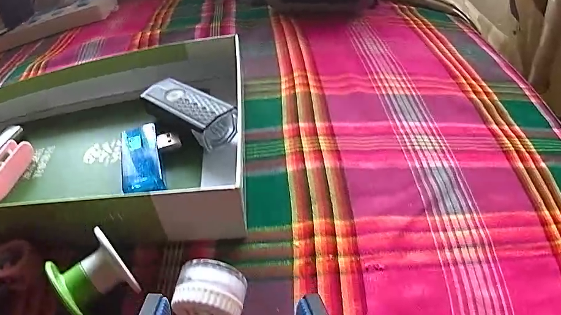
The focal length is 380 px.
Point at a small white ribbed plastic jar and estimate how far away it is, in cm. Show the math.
Position in the image: (208, 289)
Opposite edges: (177, 282), (243, 305)
Size in pixels = sqrt((243 - 177)^2 + (305 - 282)^2) = 70 px
Real size: about 2.7 cm
Depth = focal length * real size / size in pixels = 380 * 2.7 / 70 = 14.7 cm
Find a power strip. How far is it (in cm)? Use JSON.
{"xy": [42, 17], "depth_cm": 44.1}
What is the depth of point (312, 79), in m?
0.260
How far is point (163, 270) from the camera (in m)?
0.173
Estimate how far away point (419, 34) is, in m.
0.304
